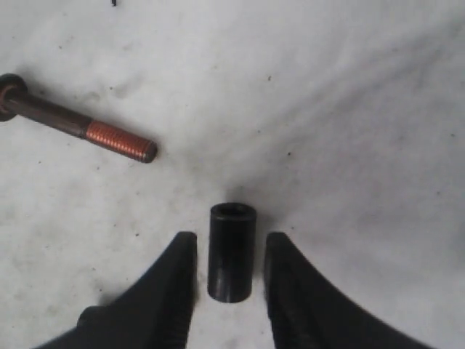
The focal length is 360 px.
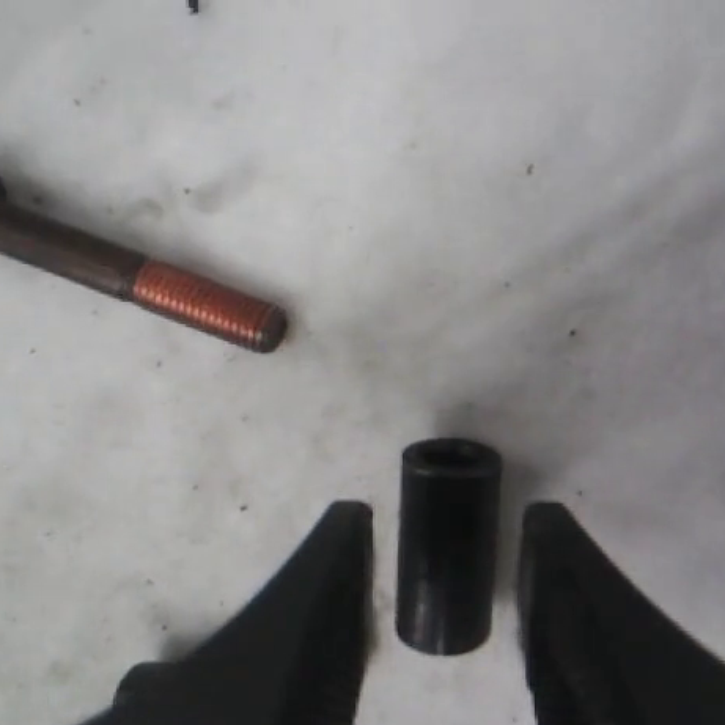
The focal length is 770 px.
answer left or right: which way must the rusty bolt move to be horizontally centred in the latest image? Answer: Right.
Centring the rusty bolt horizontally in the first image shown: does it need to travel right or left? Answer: Right.
